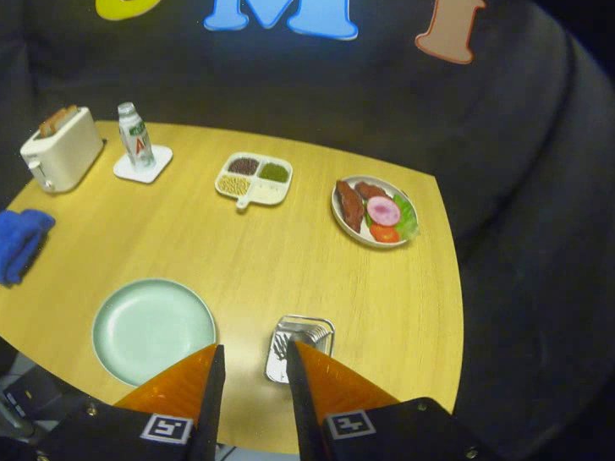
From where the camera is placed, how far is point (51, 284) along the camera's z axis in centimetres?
34.6

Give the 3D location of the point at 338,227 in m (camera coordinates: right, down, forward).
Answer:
(0.064, -0.008, 0.559)

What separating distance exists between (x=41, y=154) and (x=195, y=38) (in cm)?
48.2

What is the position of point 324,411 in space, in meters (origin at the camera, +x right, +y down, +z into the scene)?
(0.010, 0.071, 0.077)

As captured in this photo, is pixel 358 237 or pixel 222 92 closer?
pixel 358 237

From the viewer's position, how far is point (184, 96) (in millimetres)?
636

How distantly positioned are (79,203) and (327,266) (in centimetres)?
58.0

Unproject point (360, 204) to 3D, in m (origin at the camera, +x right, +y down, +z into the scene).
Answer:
(0.113, -0.062, 0.570)

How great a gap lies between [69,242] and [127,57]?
0.608m

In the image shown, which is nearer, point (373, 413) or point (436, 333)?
point (373, 413)

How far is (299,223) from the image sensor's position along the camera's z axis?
549 millimetres

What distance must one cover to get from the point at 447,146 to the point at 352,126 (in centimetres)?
26.0

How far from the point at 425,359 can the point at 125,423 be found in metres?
0.480

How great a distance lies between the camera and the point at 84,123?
1.587 ft

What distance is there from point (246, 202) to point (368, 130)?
0.380 metres

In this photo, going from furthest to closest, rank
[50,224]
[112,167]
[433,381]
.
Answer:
1. [112,167]
2. [50,224]
3. [433,381]

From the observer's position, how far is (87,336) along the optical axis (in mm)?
316

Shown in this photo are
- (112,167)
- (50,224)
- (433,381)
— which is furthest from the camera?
(112,167)

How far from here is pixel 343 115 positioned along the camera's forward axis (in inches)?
24.86

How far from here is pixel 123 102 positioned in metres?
0.654

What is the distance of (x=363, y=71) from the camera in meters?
0.513

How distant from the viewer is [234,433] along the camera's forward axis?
285 mm

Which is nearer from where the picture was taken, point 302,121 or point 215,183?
point 215,183
